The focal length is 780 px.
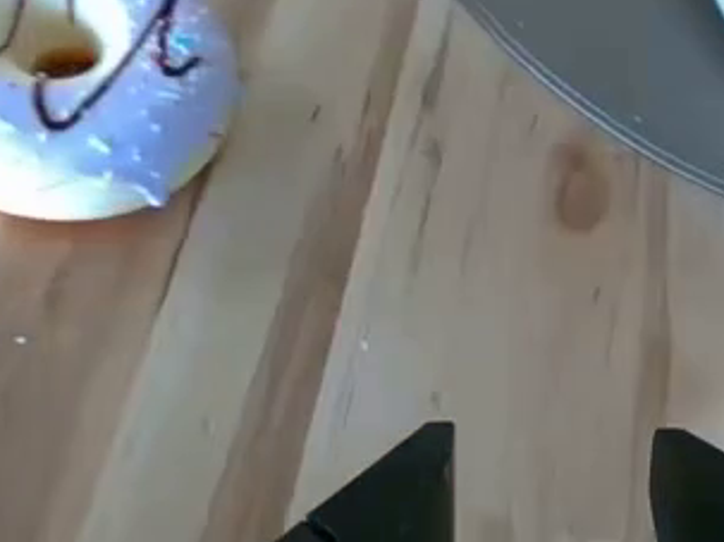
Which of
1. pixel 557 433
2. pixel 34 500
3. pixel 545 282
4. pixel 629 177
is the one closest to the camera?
pixel 34 500

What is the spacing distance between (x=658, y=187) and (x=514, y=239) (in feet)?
0.20

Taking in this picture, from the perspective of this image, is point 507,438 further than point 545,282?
No

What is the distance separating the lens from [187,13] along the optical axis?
0.23 meters

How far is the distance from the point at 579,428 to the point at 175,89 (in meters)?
0.14

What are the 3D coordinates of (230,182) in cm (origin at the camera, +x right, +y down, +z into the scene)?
(-3.7, -2.5, 24.1)

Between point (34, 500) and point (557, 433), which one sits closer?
point (34, 500)

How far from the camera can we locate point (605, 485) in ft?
0.69

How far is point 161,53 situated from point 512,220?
0.11 metres

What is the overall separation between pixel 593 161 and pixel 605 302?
2.13 inches

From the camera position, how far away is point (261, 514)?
0.646ft

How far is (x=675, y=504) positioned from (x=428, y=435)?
0.106 feet

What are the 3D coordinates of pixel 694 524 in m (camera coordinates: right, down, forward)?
(0.038, 0.029, 0.082)

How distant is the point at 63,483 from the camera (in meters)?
0.20

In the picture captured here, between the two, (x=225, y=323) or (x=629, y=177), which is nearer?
(x=225, y=323)

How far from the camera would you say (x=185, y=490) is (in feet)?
0.65

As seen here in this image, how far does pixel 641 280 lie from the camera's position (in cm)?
24.2

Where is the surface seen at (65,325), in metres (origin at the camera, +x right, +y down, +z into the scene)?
(-0.075, 0.015, 0.215)

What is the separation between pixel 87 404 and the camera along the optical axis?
206 millimetres

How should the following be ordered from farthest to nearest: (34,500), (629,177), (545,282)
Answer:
(629,177), (545,282), (34,500)

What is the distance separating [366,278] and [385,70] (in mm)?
79

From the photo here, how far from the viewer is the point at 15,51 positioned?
220 mm

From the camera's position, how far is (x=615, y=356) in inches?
9.01
